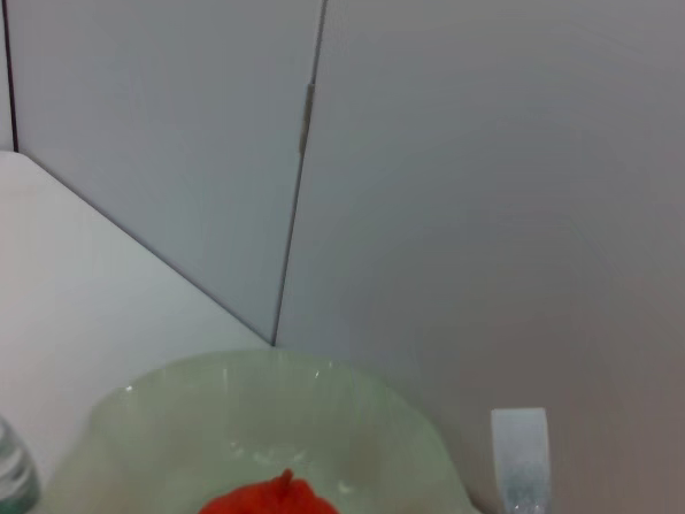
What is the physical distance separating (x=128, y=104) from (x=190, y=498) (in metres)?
0.328

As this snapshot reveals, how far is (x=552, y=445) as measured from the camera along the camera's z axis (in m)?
0.386

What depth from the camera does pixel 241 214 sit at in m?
0.518

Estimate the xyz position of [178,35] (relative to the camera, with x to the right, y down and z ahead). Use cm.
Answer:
(-11.7, -15.8, 50.3)

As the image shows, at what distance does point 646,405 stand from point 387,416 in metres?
0.148

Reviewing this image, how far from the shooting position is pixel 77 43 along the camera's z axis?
23.78 inches

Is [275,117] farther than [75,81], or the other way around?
[75,81]

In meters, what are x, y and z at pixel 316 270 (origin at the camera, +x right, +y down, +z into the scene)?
(-0.018, 0.009, 0.477)

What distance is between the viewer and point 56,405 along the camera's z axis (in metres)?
0.457

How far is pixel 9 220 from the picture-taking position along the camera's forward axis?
0.632m

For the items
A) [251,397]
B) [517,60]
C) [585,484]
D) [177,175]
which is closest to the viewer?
[517,60]

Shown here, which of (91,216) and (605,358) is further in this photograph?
(91,216)

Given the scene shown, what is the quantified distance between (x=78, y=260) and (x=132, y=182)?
0.265 feet

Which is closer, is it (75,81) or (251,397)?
(251,397)

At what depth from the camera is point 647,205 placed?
309 millimetres

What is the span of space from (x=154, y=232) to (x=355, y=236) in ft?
0.805

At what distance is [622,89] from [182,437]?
0.306 meters

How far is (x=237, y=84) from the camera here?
0.476 m

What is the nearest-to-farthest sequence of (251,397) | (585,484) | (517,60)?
(517,60), (585,484), (251,397)

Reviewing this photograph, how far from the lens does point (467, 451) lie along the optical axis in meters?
0.431

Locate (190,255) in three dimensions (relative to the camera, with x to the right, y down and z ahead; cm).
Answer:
(-12.7, -0.1, 58.5)

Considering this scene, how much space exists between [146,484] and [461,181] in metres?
0.245

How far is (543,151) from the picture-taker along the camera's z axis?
334mm
